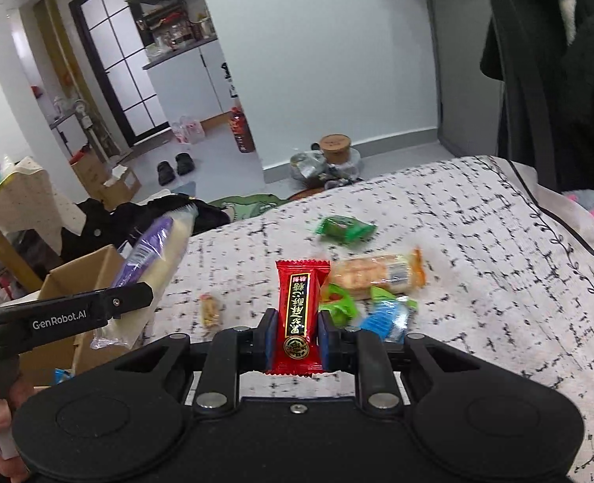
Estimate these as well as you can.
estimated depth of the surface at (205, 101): 218.4 centimetres
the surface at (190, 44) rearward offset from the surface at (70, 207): 104.4 centimetres
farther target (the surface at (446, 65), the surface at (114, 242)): the surface at (114, 242)
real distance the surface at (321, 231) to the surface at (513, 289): 22.6 centimetres
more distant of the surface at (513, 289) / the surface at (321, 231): the surface at (321, 231)
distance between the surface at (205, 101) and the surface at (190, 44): 53.4 centimetres
